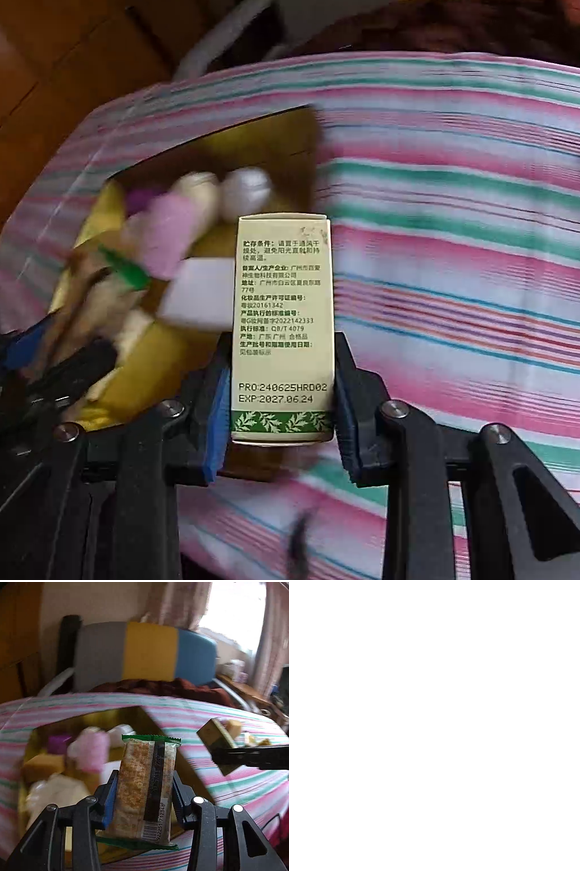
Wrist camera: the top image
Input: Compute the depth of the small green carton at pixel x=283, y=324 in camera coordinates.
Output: Estimated at 4.0 in.
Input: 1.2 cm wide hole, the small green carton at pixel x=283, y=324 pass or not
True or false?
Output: false
